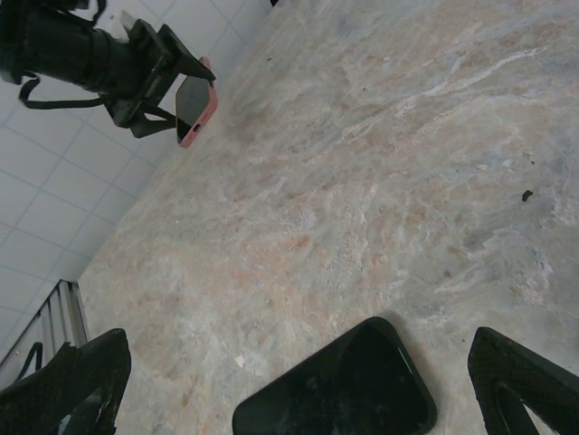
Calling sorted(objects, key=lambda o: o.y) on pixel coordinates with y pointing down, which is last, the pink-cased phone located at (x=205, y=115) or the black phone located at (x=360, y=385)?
The black phone.
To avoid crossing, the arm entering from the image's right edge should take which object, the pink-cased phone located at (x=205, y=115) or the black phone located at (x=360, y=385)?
The black phone.
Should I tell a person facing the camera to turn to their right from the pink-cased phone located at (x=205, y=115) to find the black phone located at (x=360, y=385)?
No.
